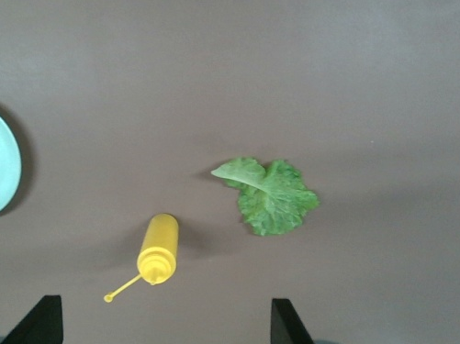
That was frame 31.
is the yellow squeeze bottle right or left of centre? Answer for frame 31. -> left
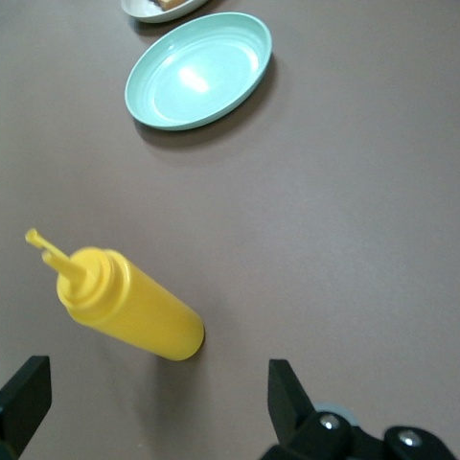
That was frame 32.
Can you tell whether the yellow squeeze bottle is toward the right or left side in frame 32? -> left
